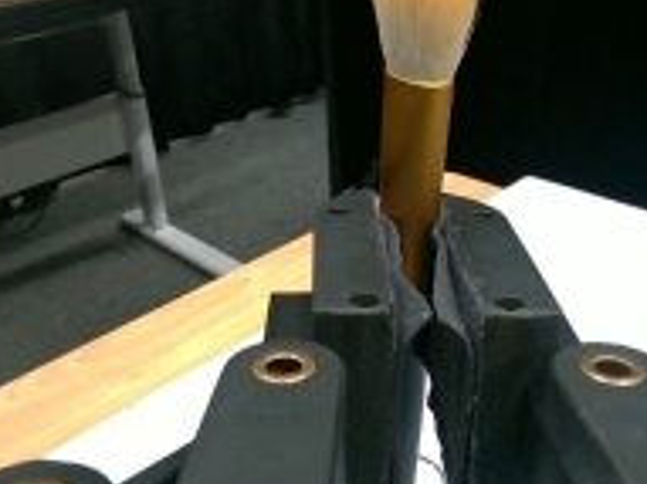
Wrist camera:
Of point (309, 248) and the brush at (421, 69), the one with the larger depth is point (309, 248).
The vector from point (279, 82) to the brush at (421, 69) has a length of 2.60 meters.
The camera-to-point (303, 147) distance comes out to 2.43 meters.
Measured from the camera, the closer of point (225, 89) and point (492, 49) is point (492, 49).
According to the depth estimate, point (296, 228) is 1.93 meters from the camera.
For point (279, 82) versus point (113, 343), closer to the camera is point (113, 343).
